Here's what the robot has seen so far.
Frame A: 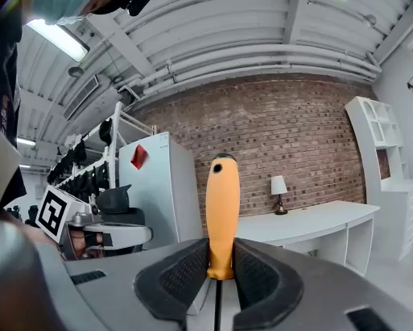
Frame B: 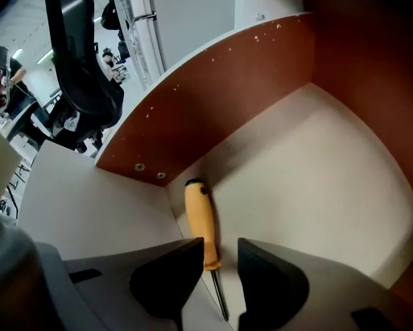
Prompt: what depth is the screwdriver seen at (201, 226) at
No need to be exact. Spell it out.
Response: five inches

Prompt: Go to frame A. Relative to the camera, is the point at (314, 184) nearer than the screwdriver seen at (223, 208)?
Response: no

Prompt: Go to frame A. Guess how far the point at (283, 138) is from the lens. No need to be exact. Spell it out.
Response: forty-nine inches

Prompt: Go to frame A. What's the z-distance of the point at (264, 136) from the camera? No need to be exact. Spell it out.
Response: fifty-one inches

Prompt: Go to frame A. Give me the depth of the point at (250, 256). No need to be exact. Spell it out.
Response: three inches

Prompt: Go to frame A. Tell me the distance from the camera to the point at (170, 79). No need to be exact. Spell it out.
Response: fifty-eight inches

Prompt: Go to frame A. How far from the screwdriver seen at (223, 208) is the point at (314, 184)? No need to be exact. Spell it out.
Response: sixty-one inches

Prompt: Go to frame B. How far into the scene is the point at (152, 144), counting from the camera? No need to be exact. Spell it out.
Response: five inches

